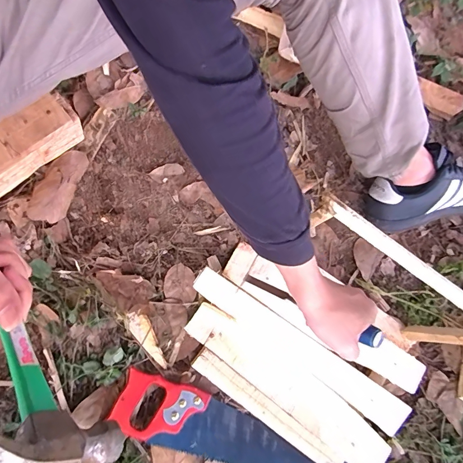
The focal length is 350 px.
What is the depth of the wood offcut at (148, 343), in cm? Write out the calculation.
Edges: (133, 311), (162, 368)
True size ~ 10.3 cm
Apparent size = sqrt((162 - 133)**2 + (368 - 311)**2) = 64 px
Distance from the camera = focal length * true size / apparent size = 350 * 10.3 / 64 = 56.3 cm
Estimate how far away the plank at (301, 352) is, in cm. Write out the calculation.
Edges: (201, 272), (403, 423)
True size ~ 39.6 cm
Apparent size = sqrt((403 - 201)**2 + (423 - 272)**2) = 252 px
Distance from the camera = focal length * true size / apparent size = 350 * 39.6 / 252 = 55.0 cm
